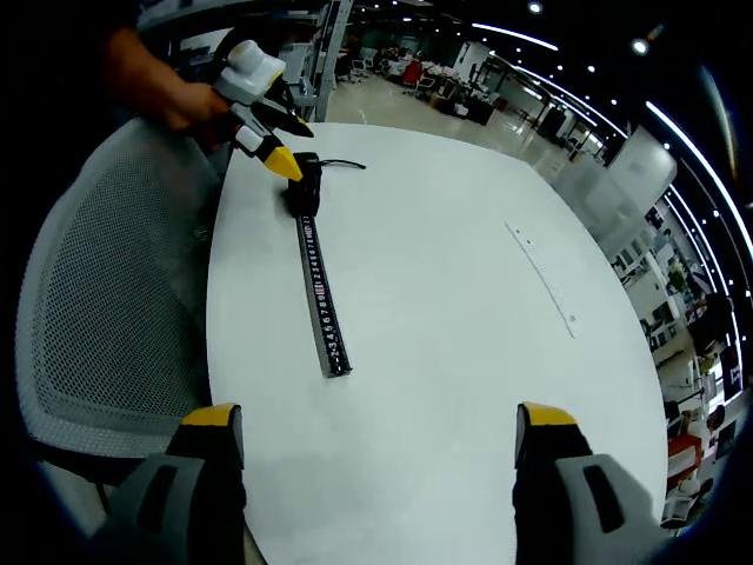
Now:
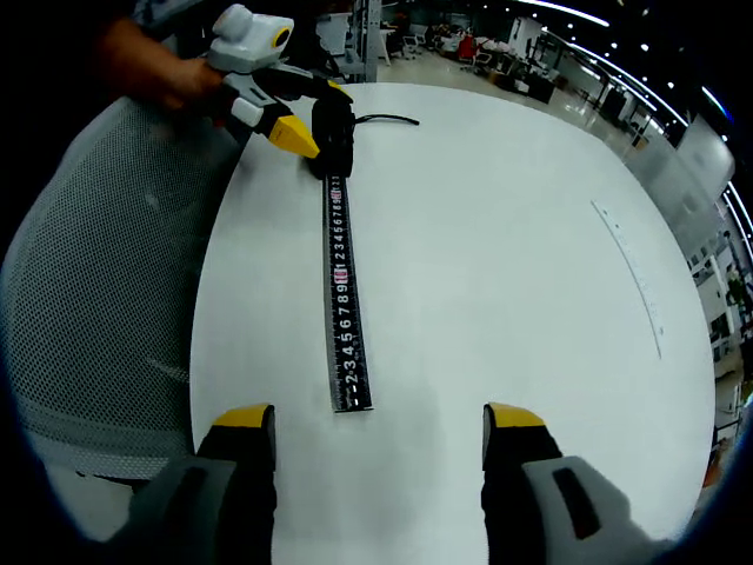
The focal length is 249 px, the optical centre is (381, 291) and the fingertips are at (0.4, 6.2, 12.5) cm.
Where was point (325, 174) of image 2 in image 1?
[298, 214]
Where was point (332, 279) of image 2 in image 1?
[314, 292]
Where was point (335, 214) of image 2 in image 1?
[309, 245]
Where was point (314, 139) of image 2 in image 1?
[299, 167]
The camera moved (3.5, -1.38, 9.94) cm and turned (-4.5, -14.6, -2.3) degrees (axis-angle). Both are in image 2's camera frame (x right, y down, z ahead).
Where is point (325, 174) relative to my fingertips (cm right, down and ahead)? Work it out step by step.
In image 1: (298, 214)
Lens distortion: small
Corrected for the turn = (298, 214) rotated by (4.5, 14.6, 2.3) degrees = (366, 194)
Disparity in x = 366 - 325 = 41 px
Pixels from centre = 366 - 381 = -15 px
Depth = (focal length * move right - pixels from centre * move ahead) / disparity = (249 * 3.5 - (-15) * 9.94) / 41 = (871.5 - (-149.1)) / 41 = 1020.6 / 41 = 24.9 cm
Right of the camera: about -6.2 cm
Down from the camera: about -12.9 cm
Offset = (right, down, depth) - fingertips = (-6.2, -12.9, 24.9) - (0.4, 6.2, 12.5) = (-6.6, -19.1, 12.4) cm
Would the fingertips close on that exact spot? no
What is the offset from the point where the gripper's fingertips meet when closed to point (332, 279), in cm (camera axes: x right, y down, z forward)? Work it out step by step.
In image 1: (314, 292)
Lens distortion: small
Corrected for the turn = (314, 292) rotated by (4.5, 14.6, 2.3) degrees = (379, 271)
Disparity in x = 379 - 332 = 47 px
Pixels from centre = 379 - 381 = -2 px
Depth = (focal length * move right - pixels from centre * move ahead) / disparity = (249 * 3.5 - (-2) * 9.94) / 47 = (871.5 - (-19.88)) / 47 = 891.38 / 47 = 19.0 cm
Right of the camera = (x - centre x) * depth / focal length = (332 - 381) * 19.0 / 249 = -3.7 cm
Down from the camera = (y - centre y) * depth / focal length = (279 - 291) * 19.0 / 249 = -0.9 cm
Offset = (right, down, depth) - fingertips = (-3.7, -0.9, 19.0) - (0.4, 6.2, 12.5) = (-4.1, -7.1, 6.5) cm
Would the fingertips close on that exact spot? no
